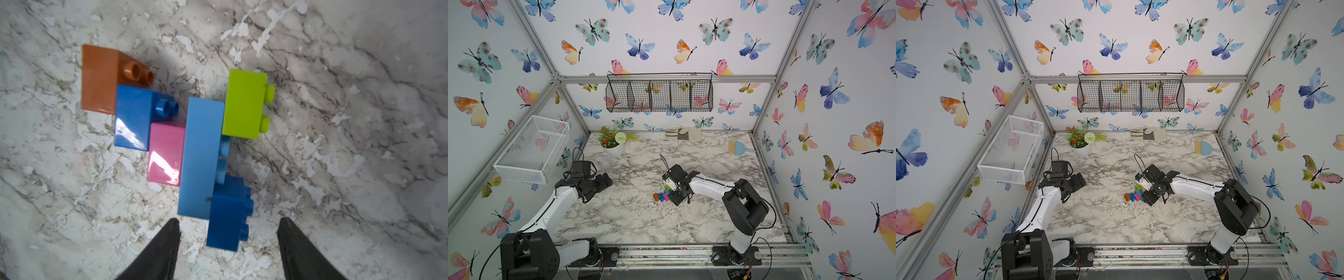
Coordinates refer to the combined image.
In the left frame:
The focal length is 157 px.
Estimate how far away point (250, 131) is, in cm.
8.4
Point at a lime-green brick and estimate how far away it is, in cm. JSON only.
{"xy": [243, 104], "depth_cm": 8.3}
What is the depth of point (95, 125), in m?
0.120
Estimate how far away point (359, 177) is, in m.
0.114
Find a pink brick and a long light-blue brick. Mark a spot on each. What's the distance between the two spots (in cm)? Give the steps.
Pink brick: pixel (166, 153), depth ≈ 8.8 cm
Long light-blue brick: pixel (201, 155), depth ≈ 8.7 cm
Difference in the image plane ≈ 2.0 cm
Depth difference = 8.8 - 8.7 = 0.1 cm
Total distance = √(difference in the image plane² + depth difference²) = √(2.0² + 0.1²) = 2.0 cm
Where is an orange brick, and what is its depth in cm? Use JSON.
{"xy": [101, 79], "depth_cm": 8.5}
